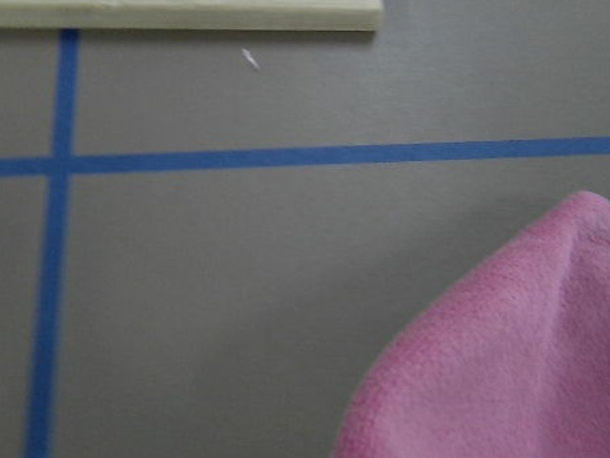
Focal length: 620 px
(1) What's the z-distance of point x=549, y=432 from the camera? [cm] Digits only.
Solution: 26.0
(2) So is point x=97, y=266 further from the camera than 50 cm, would you say? Return a boolean.
Solution: False
(3) does point x=189, y=103 exceed 50 cm in distance from the camera
Return a boolean.
Solution: False
